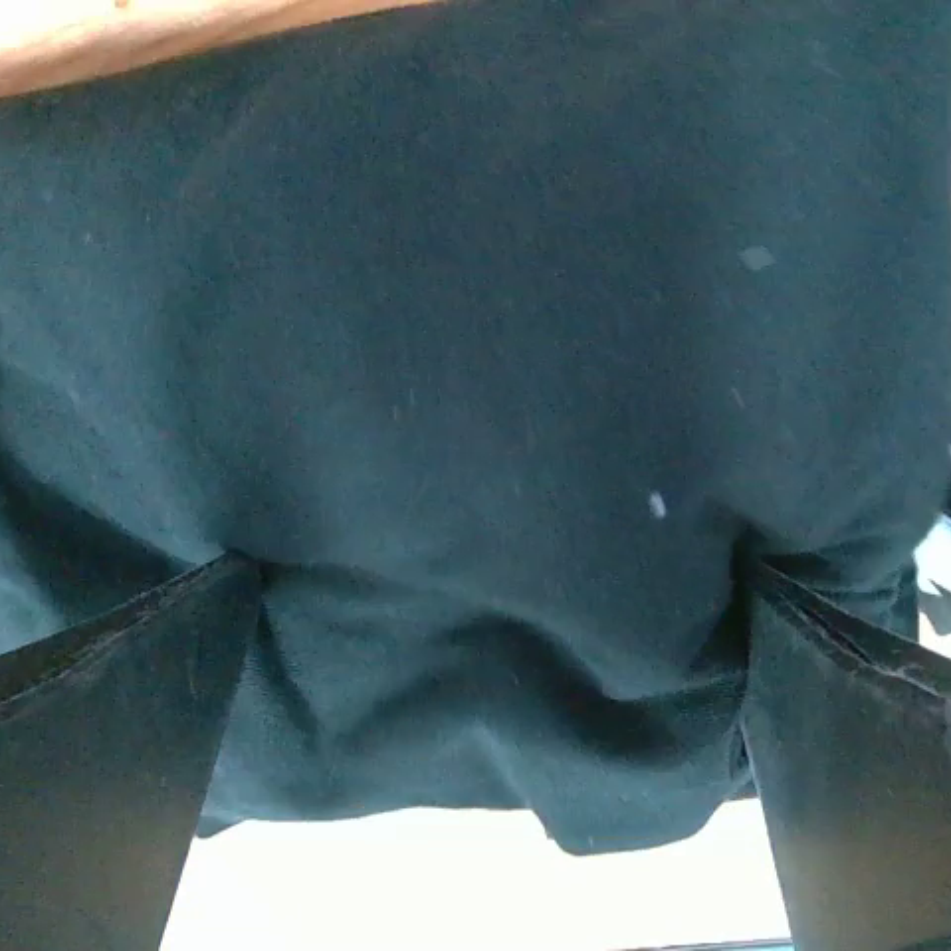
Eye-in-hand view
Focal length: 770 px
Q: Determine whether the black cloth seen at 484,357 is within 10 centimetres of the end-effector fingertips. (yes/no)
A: yes
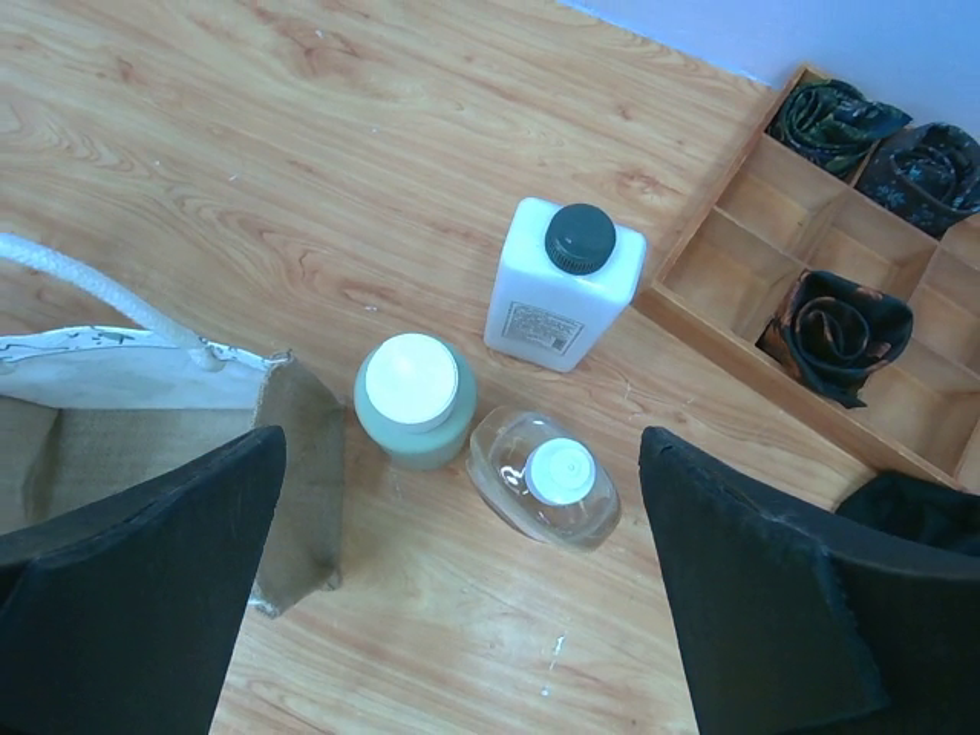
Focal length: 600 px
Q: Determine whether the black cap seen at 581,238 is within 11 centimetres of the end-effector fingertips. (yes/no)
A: no
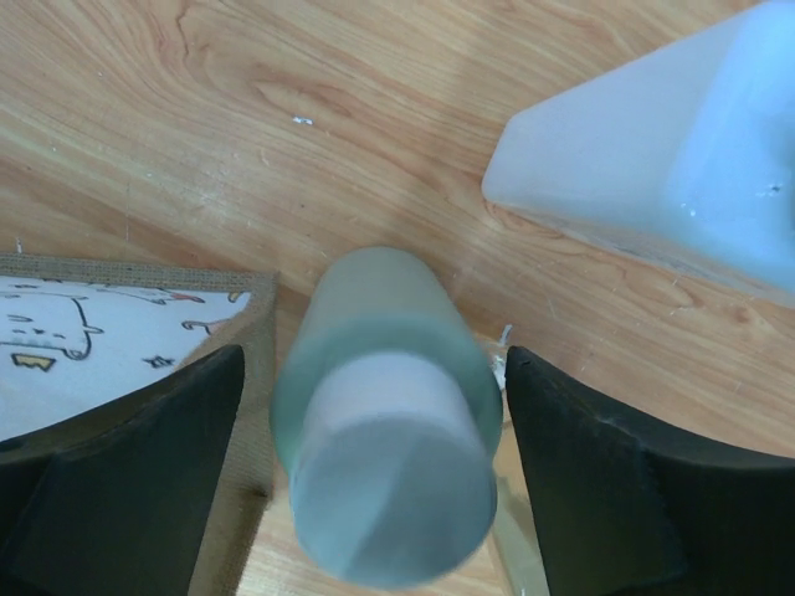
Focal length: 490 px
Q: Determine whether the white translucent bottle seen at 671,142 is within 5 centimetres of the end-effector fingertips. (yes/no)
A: no
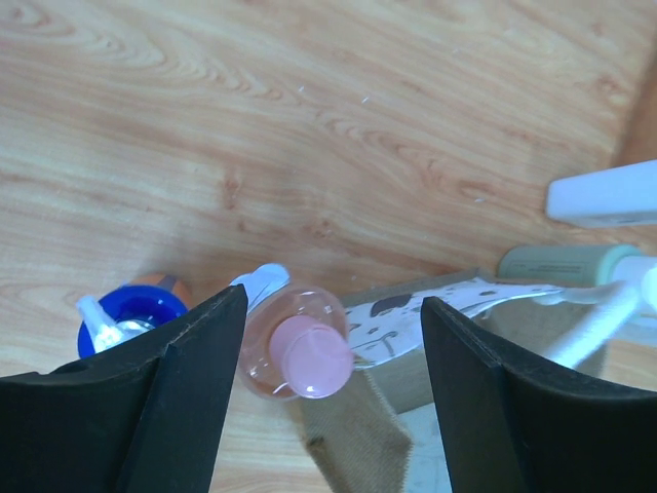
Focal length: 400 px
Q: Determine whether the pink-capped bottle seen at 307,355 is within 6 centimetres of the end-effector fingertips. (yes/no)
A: yes
